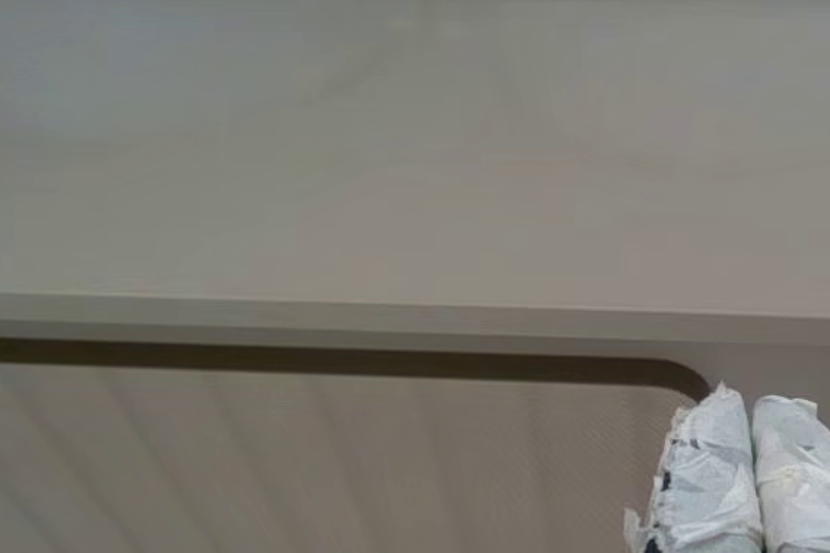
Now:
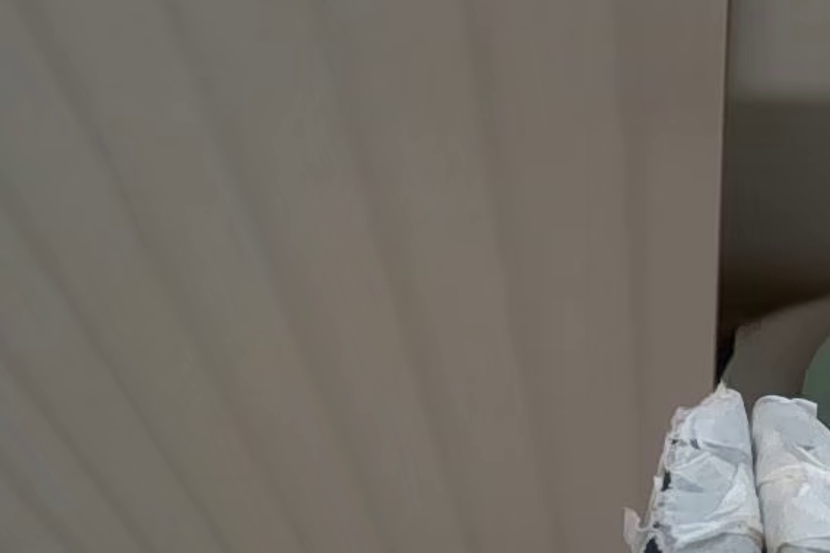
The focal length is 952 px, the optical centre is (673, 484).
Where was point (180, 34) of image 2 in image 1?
[335, 449]
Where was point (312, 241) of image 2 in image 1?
[413, 550]
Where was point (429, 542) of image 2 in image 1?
out of view
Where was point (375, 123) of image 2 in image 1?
[464, 494]
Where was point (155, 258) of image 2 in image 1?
out of view
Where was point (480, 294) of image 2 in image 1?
out of view
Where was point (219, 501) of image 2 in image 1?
out of view
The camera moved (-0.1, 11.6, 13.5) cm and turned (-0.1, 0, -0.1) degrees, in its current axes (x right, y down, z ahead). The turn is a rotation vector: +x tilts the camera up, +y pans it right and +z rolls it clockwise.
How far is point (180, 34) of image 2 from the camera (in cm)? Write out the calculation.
In image 1: (335, 449)
Lens distortion: small
Corrected for the turn = (335, 449) rotated by (0.1, 0, 0.1) degrees = (335, 447)
Parallax in y = 447 - 34 = 413 px
Pixels from centre = 447 - 484 = -37 px
Depth = (focal length × move down - pixels from centre × move ahead) / parallax = (952 × 11.6 - (-37) × 13.5) / 413 = (11043.2 - (-499.5)) / 413 = 11542.7 / 413 = 27.9 cm
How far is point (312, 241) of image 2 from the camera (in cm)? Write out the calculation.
In image 1: (413, 550)
Lens distortion: small
Corrected for the turn = (413, 550) rotated by (0.1, 0, 0.1) degrees = (413, 548)
Parallax in y = 548 - 241 = 307 px
Pixels from centre = 548 - 484 = 64 px
Depth = (focal length × move down - pixels from centre × move ahead) / parallax = (952 × 11.6 - 64 × 13.5) / 307 = (11043.2 - 864) / 307 = 10179.2 / 307 = 33.2 cm
